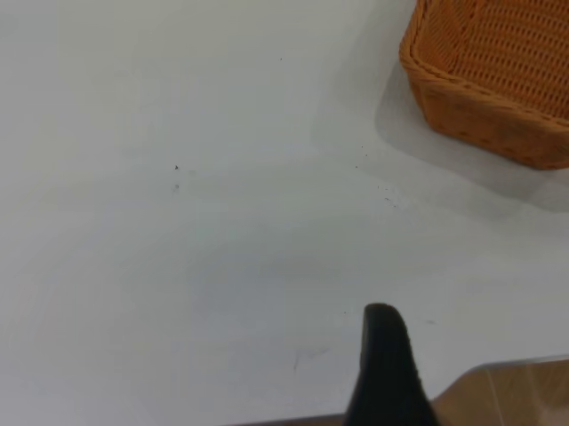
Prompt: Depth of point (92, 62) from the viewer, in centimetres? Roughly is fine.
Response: 57 centimetres

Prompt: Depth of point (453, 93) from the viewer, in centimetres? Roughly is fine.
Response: 42 centimetres

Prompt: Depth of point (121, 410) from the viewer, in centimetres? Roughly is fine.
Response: 41 centimetres

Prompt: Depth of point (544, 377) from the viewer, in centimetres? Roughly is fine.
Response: 41 centimetres

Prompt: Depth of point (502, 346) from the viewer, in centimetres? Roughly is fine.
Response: 42 centimetres

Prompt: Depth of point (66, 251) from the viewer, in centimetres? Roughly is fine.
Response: 47 centimetres

